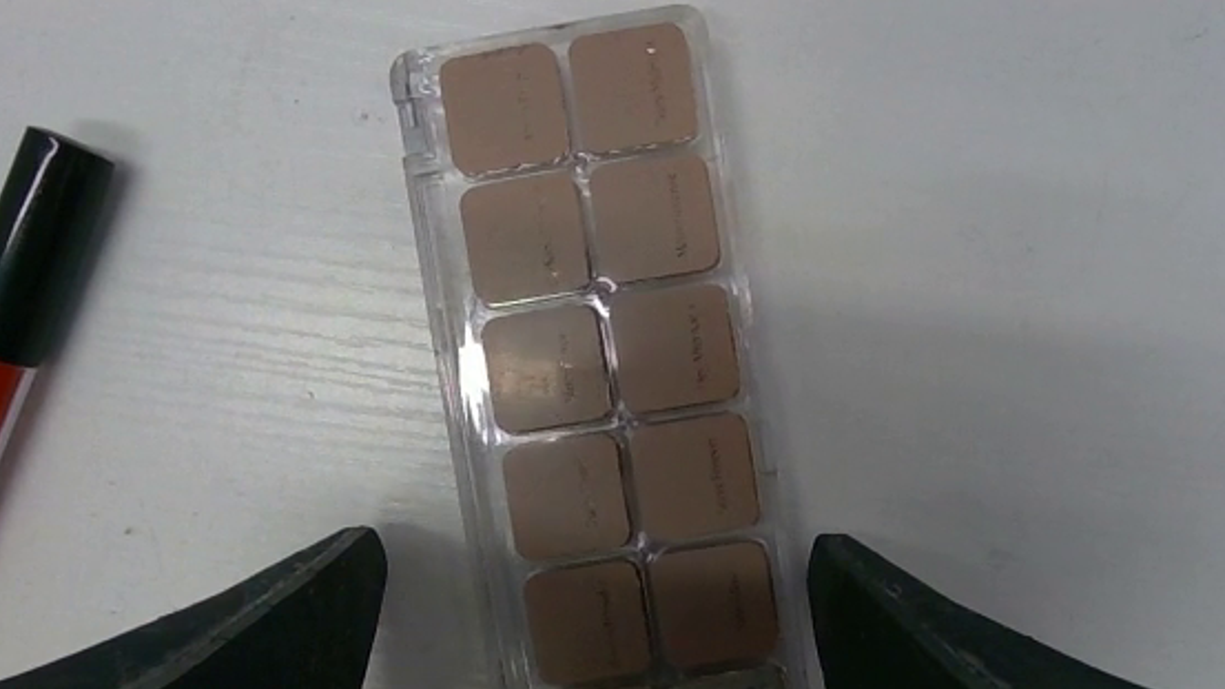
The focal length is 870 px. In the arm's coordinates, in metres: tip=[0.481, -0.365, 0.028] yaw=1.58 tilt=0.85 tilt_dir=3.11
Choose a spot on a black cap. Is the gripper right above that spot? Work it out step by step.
Black cap: pixel (29, 249)
Where the gripper would land: (594, 549)
Offset right in the picture ≈ -0.093 m
Offset up in the picture ≈ 0.051 m
Picture right, in the arm's axes = (cos(yaw), sin(yaw)) = (cos(1.58), sin(1.58)) = (-0.009, 1.000)
Picture up, in the arm's axes = (-sin(yaw), cos(yaw)) = (-1.000, -0.009)
Move = offset right × picture right + offset up × picture up = -0.093 × (-0.009, 1.000) + 0.051 × (-1.000, -0.009) = (-0.050, -0.093) m
Target = tip + move = (0.481, -0.365) + (-0.050, -0.093) = (0.431, -0.458) m
Distance to move = √((-0.050)² + (-0.093)²) = 0.106 m
Lined up (within 0.02 m)? 0.106 ≥ 0.02, so no
